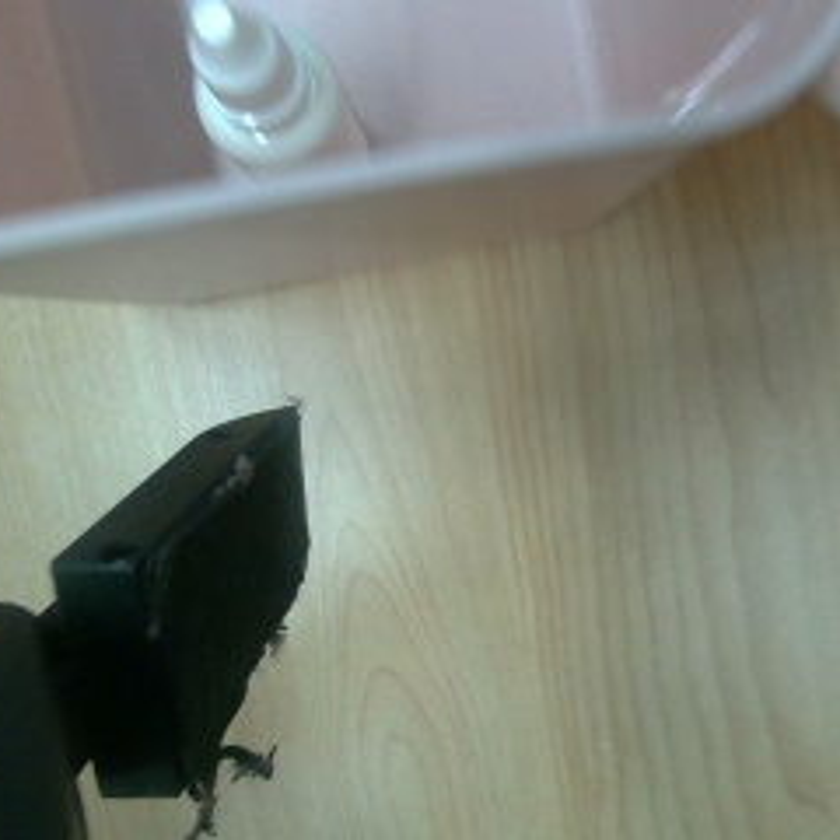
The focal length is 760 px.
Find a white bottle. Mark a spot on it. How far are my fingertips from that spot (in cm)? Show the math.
Where the fingertips would meet: pixel (579, 478), depth ~ 11.2 cm
White bottle: pixel (278, 113), depth ~ 14.9 cm
Ahead = object depth - fingertip depth = 14.9 - 11.2 = 3.7 cm
Right of the fingertips ~ -5.6 cm
Down from the fingertips ~ -6.9 cm
Straight-line distance = sqrt(ahead**2 + right**2 + down**2) = sqrt(3.7**2 + (-5.6)**2 + (-6.9)**2) = 9.6 cm
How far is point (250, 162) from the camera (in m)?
0.162
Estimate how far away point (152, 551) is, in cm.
6.5
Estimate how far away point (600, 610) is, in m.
0.228
